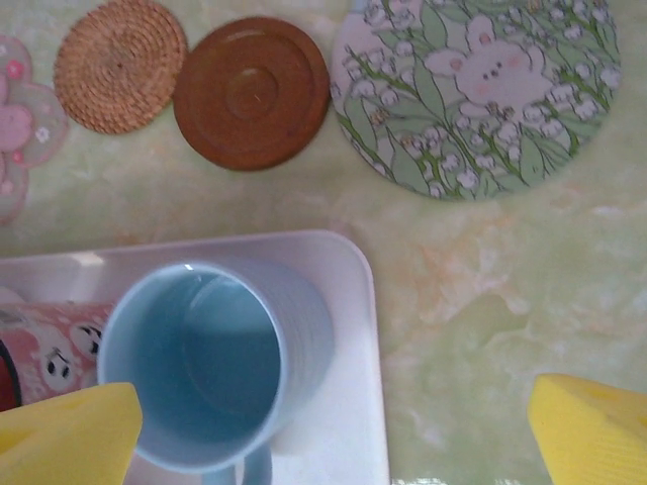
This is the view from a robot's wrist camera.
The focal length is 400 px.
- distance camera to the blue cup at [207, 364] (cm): 25.0
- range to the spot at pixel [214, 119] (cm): 27.0
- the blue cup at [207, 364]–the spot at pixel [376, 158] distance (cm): 17.1
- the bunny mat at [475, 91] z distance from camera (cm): 25.0
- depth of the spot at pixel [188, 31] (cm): 29.1
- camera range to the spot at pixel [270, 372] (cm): 24.5
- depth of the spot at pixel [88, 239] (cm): 28.5
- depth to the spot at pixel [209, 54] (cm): 27.5
